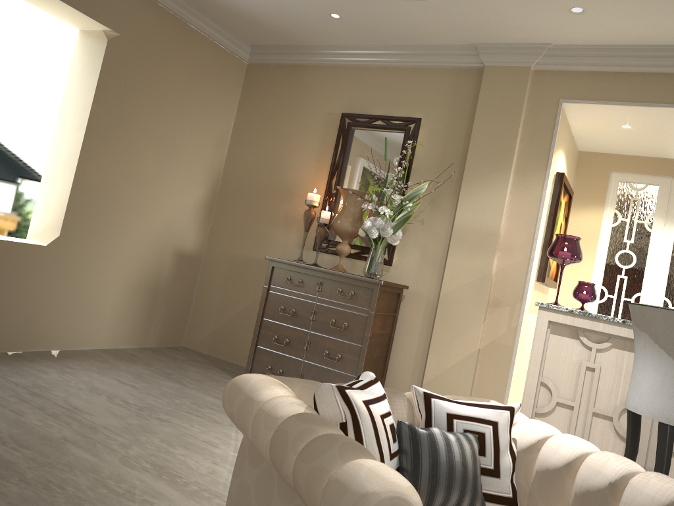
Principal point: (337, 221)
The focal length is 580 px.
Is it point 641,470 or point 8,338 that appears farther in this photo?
point 8,338

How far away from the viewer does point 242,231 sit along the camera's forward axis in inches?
172

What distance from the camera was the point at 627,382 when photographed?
2.72 metres

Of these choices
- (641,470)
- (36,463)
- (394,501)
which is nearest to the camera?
(394,501)

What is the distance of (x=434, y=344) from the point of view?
3.52 m

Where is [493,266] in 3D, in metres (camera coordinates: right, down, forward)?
(0.92, 0.26, 3.43)

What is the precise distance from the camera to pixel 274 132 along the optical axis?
4397 mm

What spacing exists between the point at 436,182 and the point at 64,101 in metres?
2.37

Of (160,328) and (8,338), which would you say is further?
(160,328)

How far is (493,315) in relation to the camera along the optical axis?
345 centimetres

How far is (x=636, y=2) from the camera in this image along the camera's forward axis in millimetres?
2818

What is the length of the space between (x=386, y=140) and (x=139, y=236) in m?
1.78

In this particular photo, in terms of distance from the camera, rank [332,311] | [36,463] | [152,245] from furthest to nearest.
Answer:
1. [152,245]
2. [332,311]
3. [36,463]

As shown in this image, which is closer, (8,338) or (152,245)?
(8,338)

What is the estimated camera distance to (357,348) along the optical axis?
333 cm

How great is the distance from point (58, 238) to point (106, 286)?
49 centimetres

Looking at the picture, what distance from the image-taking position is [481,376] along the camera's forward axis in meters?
3.42

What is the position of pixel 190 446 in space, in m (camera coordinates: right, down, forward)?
(-0.60, 0.91, 2.37)

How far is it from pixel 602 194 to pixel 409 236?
1599 mm

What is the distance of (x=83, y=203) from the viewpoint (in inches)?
138

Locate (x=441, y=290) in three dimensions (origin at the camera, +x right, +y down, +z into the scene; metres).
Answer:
(0.64, 0.42, 3.55)

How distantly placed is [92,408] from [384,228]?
5.76ft

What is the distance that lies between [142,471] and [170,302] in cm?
232
